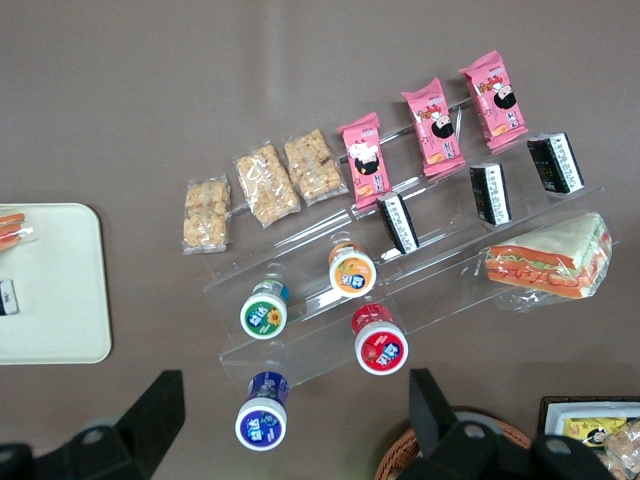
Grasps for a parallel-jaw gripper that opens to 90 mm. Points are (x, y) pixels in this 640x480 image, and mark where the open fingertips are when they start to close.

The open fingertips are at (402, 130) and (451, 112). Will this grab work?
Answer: Yes

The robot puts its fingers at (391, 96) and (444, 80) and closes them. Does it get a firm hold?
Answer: No

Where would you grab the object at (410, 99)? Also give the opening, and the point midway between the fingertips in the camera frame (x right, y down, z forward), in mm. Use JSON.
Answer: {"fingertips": [[405, 146], [457, 130]], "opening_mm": 79, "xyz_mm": [155, -148, 557]}

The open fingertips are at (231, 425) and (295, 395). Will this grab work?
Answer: Yes

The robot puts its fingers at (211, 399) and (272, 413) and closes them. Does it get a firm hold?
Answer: No

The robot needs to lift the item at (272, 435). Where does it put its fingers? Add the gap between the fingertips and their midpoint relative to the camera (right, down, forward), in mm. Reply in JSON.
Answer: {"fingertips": [[229, 405], [297, 426]], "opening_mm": 82, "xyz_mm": [-70, 202, 442]}

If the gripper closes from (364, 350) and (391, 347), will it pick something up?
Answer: No

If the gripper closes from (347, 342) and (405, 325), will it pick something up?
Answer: Yes

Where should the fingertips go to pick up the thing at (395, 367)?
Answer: [[346, 349], [410, 328]]

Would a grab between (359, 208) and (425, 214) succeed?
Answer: Yes

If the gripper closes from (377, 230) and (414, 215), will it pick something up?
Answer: Yes

